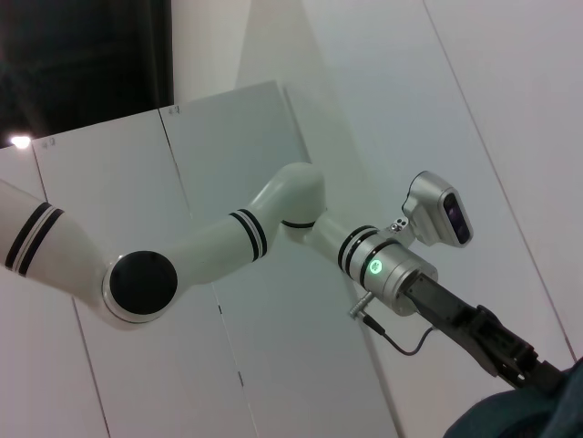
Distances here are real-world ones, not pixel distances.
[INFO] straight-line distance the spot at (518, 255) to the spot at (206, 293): 1.0 meters
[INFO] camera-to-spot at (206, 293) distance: 1.5 meters
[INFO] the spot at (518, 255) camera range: 0.8 meters
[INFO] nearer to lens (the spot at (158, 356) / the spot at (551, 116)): the spot at (551, 116)
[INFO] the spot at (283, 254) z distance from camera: 1.6 meters
